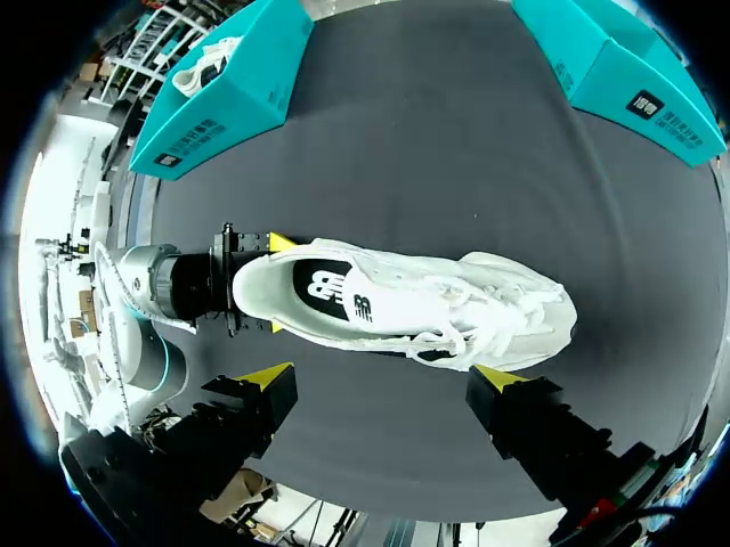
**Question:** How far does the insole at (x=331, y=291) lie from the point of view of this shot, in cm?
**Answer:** 22.1 cm.

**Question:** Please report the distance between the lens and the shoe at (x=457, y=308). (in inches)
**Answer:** 5.9 in.

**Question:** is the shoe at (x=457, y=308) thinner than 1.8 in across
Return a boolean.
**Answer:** False

